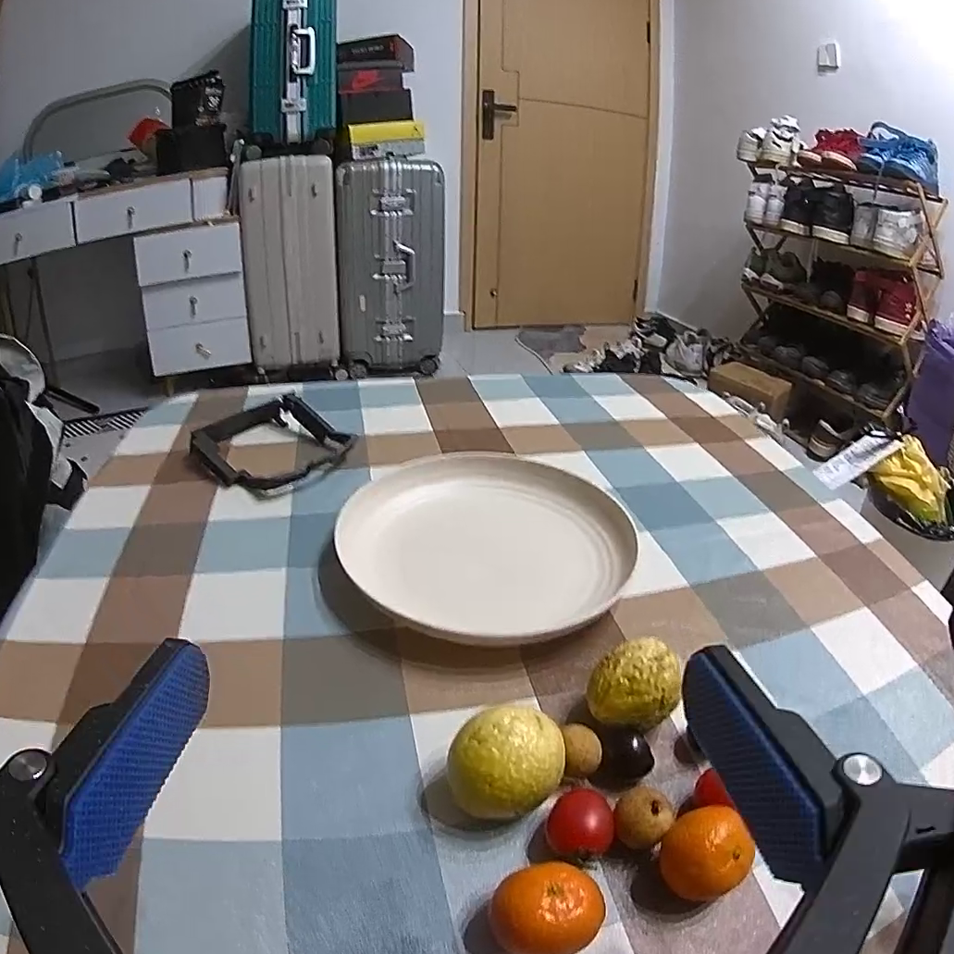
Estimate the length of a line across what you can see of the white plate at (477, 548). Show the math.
Real size ≈ 19.5 cm
Edge pixels: (336, 548), (637, 548)
Apparent size = 637 - 336 = 301 px
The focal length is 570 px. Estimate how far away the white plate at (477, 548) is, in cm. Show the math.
Depth = focal length · real size / apparent size = 570 · 19.5 / 301 = 36.9 cm
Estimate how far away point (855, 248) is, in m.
1.176
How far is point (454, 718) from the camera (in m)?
0.266
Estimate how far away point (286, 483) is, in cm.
44.2
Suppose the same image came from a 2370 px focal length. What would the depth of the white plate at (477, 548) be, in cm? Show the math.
Depth = focal length · real size / apparent size = 2370 · 19.5 / 301 = 153.5 cm
